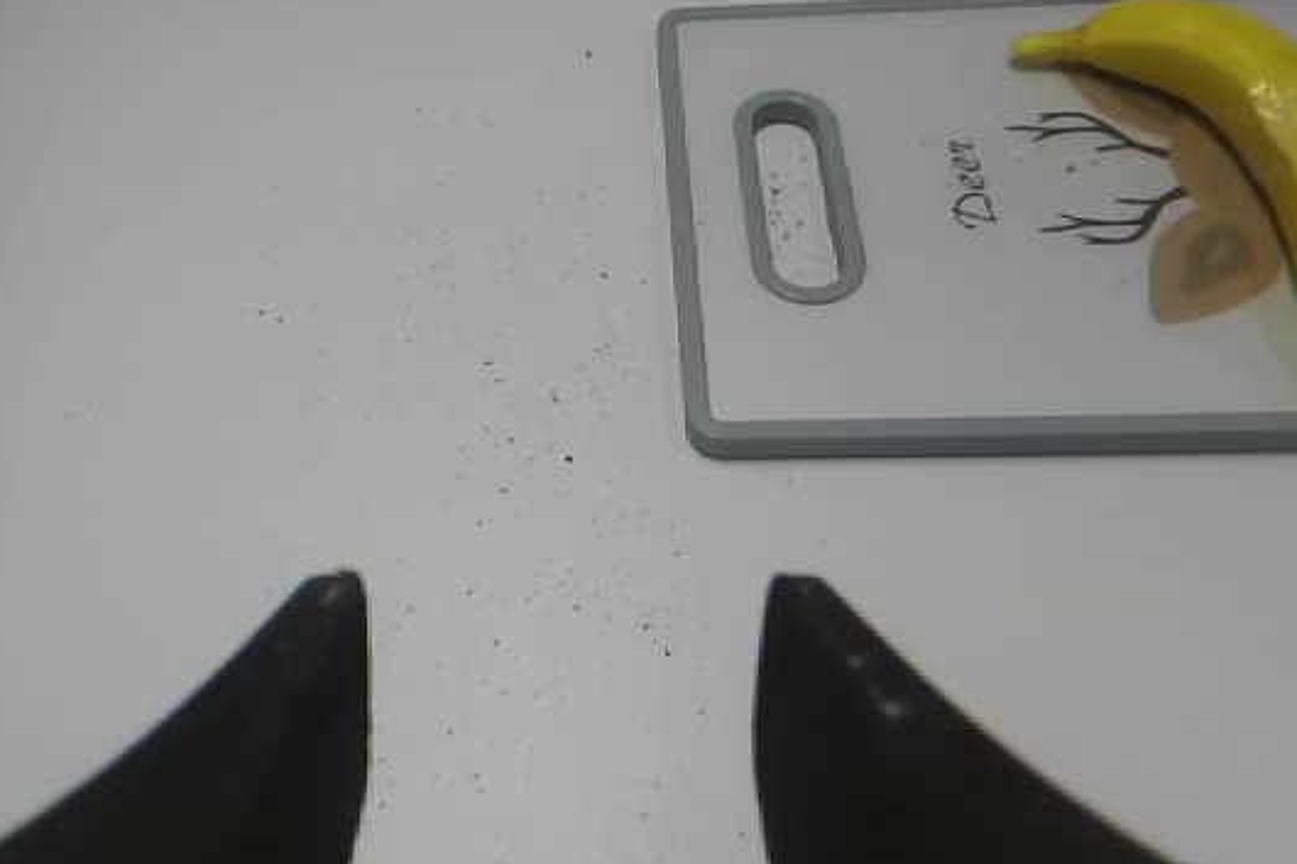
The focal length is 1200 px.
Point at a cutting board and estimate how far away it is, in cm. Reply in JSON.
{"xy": [950, 253], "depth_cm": 43.6}
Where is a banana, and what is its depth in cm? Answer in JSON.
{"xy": [1200, 50], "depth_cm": 45.4}
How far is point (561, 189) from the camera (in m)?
0.47
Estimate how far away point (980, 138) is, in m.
0.47
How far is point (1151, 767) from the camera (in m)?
0.32
